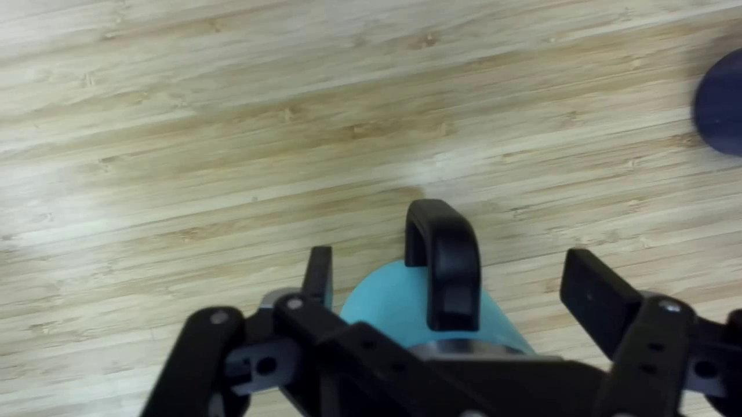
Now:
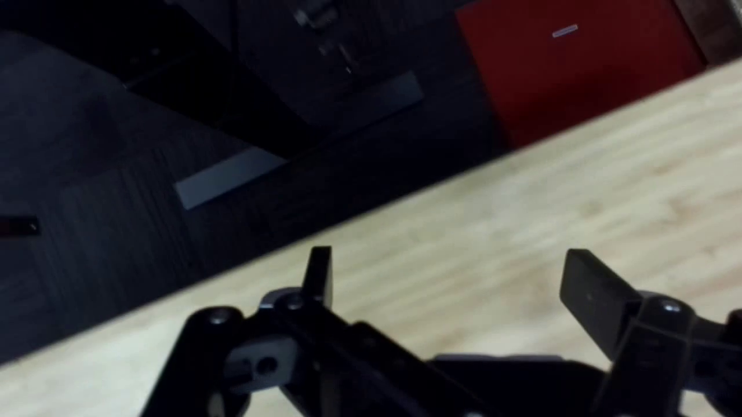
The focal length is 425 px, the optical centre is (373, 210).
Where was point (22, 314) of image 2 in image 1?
out of view
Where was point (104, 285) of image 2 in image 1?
out of view
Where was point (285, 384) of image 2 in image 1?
on the gripper
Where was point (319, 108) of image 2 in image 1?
out of view
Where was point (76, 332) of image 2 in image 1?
out of view
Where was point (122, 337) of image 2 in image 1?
out of view
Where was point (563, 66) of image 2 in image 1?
out of view
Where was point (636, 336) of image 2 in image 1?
on the gripper
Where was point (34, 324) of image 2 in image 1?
out of view
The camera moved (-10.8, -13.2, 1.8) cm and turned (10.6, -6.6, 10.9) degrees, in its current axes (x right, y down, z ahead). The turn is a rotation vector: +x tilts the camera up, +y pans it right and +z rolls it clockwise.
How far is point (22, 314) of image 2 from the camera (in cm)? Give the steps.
Same point in image 1: out of view, so can't triangulate
Estimated depth ≈ 114.1 cm
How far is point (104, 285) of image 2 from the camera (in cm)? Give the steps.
Same point in image 1: out of view, so can't triangulate
Estimated depth ≈ 111.4 cm
